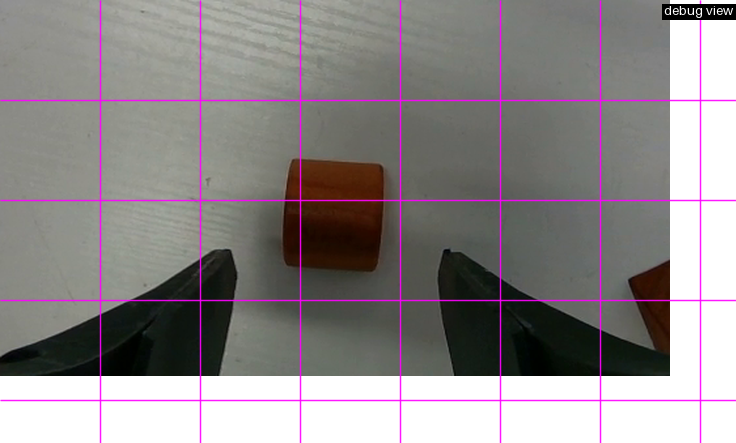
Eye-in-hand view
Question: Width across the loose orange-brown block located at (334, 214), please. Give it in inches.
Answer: Approx. 1.2 inches

